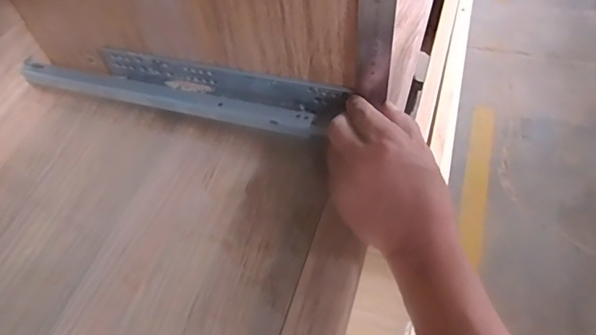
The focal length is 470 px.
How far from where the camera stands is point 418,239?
0.375 meters

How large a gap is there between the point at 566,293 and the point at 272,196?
50.80 inches

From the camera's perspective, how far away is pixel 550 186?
1.614 meters

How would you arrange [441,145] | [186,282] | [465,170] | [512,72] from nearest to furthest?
[186,282]
[441,145]
[465,170]
[512,72]

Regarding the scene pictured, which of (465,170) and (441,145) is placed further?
(465,170)

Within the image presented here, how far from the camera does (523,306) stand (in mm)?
1351

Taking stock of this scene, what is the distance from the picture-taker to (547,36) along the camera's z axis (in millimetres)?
2027

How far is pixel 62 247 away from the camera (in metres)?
0.422

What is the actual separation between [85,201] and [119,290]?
10.2cm

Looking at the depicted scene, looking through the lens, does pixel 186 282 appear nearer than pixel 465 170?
Yes

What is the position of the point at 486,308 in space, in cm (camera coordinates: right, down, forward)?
(13.6, 10.2, 34.3)

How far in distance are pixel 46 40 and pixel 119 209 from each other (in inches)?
8.83

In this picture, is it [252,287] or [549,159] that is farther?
[549,159]

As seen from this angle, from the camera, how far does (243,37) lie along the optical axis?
0.422 m

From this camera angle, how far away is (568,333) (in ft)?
4.275

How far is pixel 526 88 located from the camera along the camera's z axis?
184.8 cm

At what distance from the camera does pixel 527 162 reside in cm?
166.7

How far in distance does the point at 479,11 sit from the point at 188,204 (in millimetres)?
1986

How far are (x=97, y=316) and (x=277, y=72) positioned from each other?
10.29 inches

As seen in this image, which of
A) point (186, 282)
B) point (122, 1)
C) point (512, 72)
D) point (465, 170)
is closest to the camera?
point (186, 282)

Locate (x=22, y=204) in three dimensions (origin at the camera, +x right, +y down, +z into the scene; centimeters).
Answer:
(-26.0, 3.5, 44.8)

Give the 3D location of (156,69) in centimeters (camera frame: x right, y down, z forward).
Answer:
(-14.9, -10.3, 49.8)

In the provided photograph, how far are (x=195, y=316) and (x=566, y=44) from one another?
2140 millimetres
